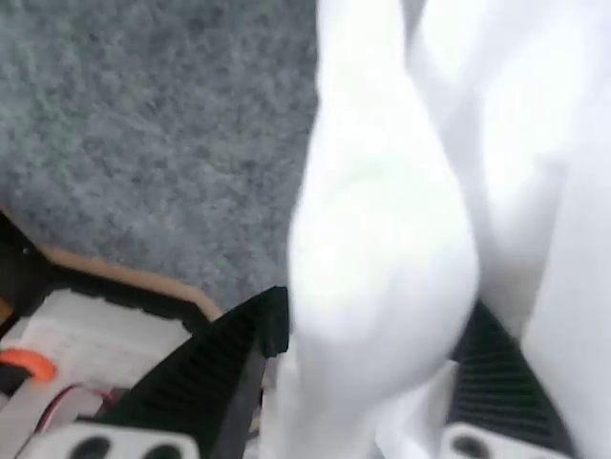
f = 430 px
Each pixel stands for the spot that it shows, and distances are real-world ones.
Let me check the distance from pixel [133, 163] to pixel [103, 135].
10 mm
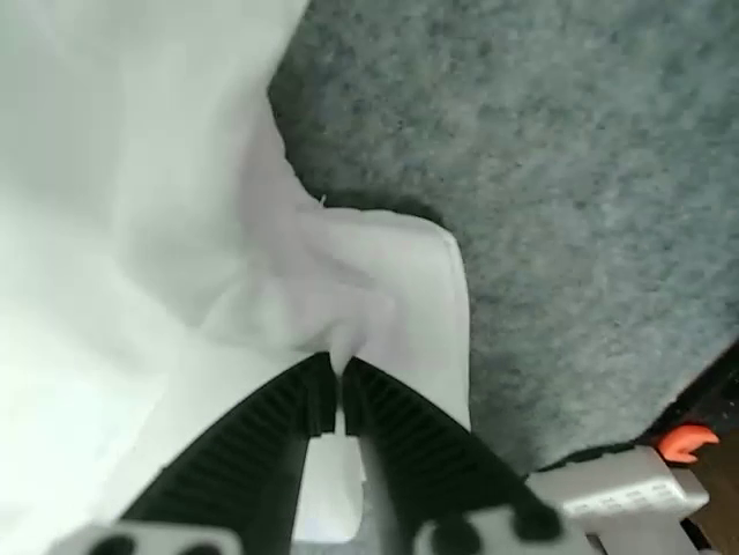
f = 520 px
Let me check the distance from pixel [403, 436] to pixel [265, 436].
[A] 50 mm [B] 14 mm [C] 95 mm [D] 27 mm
D
